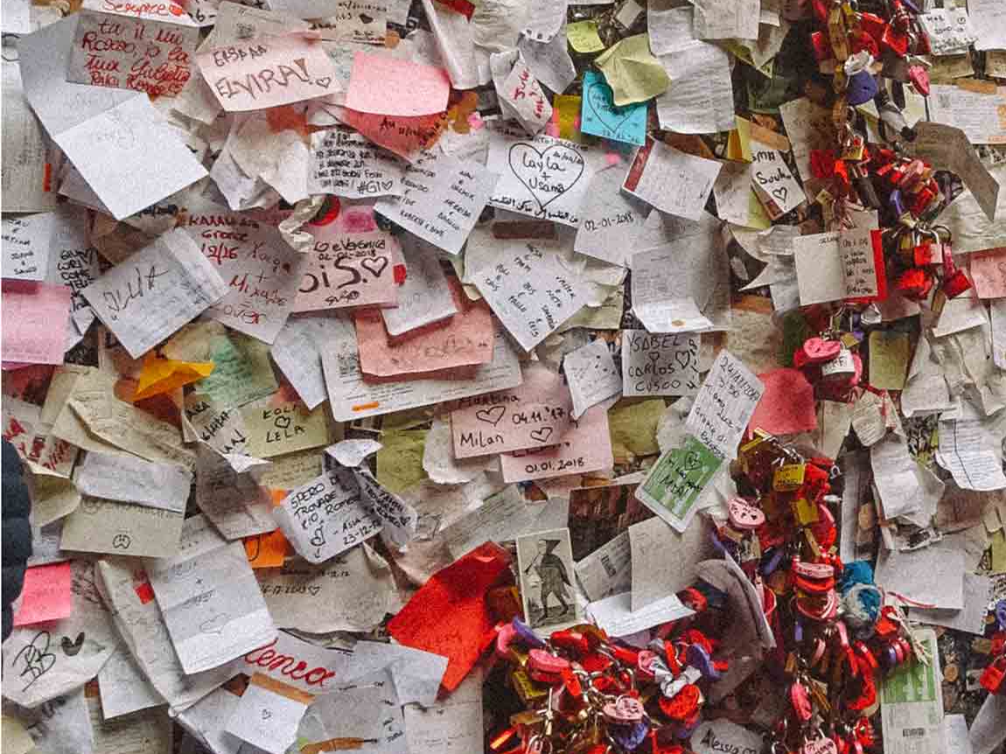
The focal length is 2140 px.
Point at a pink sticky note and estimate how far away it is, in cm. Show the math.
Location: (396, 86)
Edges: (349, 80), (450, 94)
Size in the image = √((450 - 349)² + (94 - 80)²) = 102 px
True size ≈ 7.2 cm
Depth = focal length × true size / size in the image = 2140 × 7.2 / 102 = 151.1 cm
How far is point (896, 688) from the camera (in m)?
1.73
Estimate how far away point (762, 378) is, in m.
1.67
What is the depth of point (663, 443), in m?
1.63
